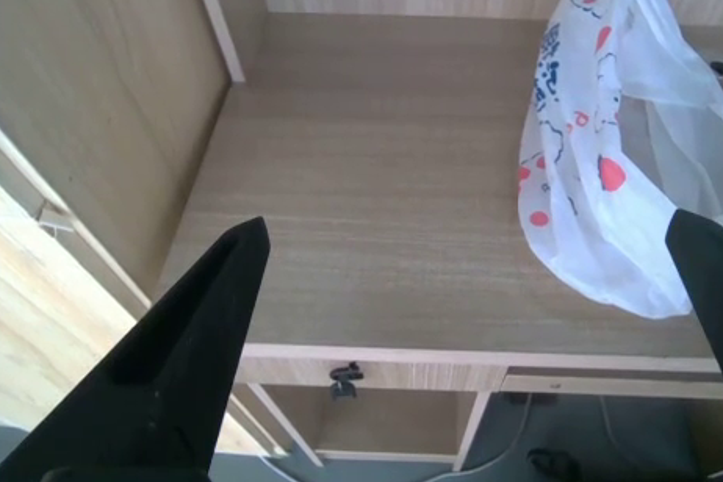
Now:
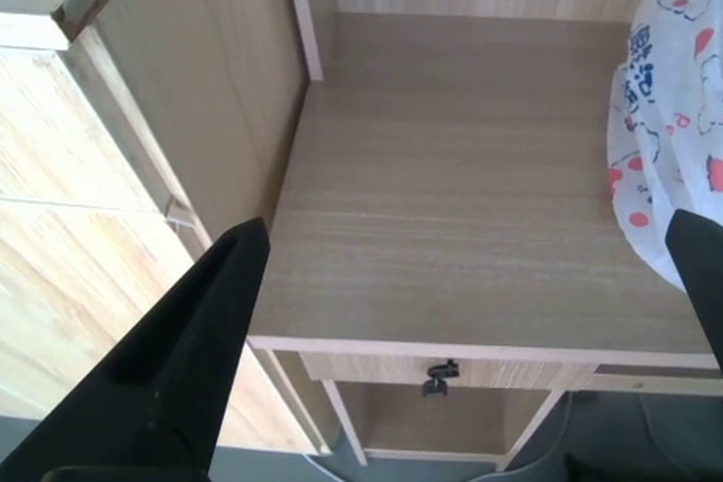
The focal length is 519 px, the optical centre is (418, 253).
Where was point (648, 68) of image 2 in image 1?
[554, 65]
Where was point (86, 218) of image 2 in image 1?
out of view
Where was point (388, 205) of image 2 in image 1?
[297, 207]
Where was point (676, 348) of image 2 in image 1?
[573, 348]
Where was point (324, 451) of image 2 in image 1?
[279, 452]
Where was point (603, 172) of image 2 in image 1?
[514, 171]
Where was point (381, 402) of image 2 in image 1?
[328, 405]
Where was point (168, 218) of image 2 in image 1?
[41, 222]
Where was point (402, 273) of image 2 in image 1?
[304, 274]
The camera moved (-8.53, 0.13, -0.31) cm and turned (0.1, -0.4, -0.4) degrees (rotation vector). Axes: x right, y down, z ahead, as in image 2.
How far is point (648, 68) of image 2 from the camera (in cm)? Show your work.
Same point in image 1: (554, 65)
Lens distortion: small
Without the rotation = (554, 65) rotated by (-0.1, 0.4, 0.4) degrees = (559, 67)
Disparity in x = 559 - 648 = -89 px
Pixels from centre = 559 - 418 = 141 px
Depth = (focal length * move right - pixels from centre * move ahead) / disparity = (519 * (-8.53) - 141 * (-0.31)) / (-89) = (-4427.07 - (-43.71)) / (-89) = -4383.36 / (-89) = 49.3 cm
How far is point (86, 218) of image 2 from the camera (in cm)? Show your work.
Same point in image 1: out of view, so can't triangulate
Depth by eye: about 37.3 cm
